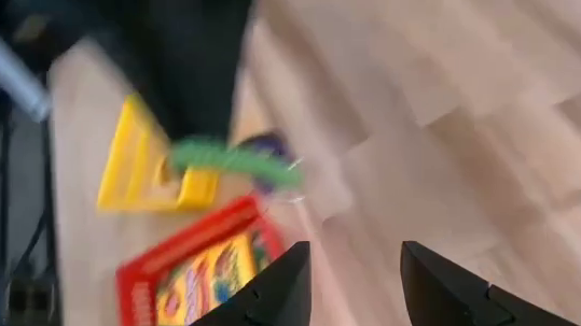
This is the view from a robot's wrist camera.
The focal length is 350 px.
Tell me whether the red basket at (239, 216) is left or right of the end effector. left
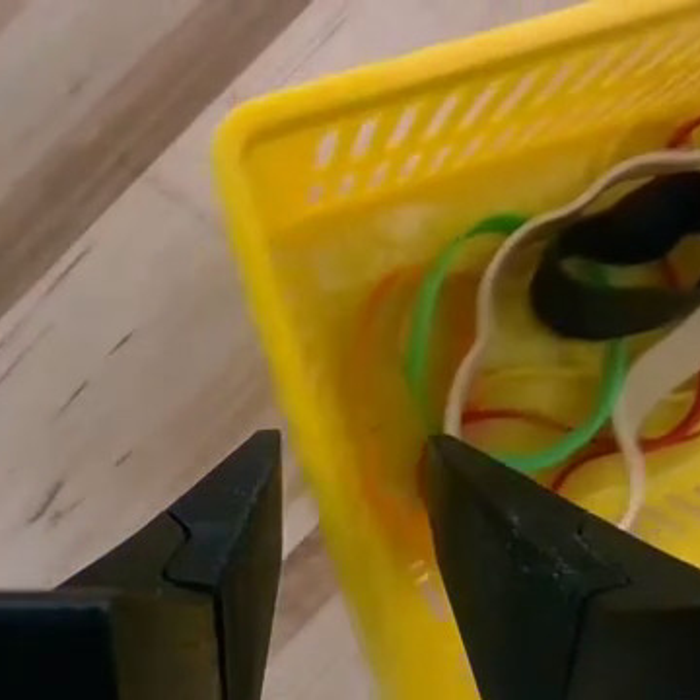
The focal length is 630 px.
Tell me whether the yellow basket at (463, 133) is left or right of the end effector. right
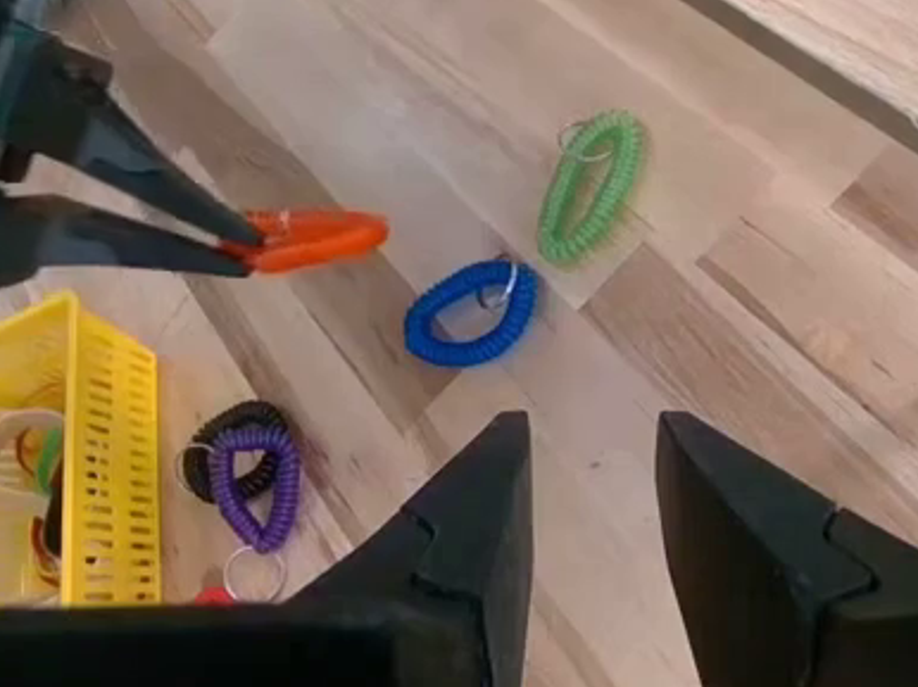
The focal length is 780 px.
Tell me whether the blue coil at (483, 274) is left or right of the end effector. left
